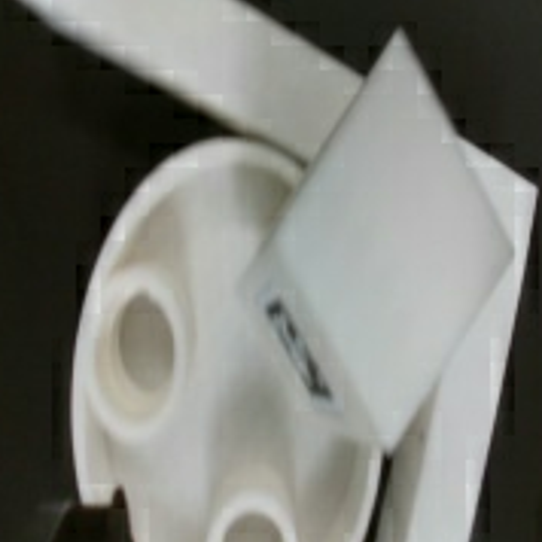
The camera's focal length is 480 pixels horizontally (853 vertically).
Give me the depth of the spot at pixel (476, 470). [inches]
6.2 inches

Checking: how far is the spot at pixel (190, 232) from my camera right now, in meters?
0.175 meters

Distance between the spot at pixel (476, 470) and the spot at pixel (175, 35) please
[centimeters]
12.6 centimeters

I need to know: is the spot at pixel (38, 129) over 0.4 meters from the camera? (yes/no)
No

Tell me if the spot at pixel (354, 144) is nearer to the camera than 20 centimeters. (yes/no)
Yes

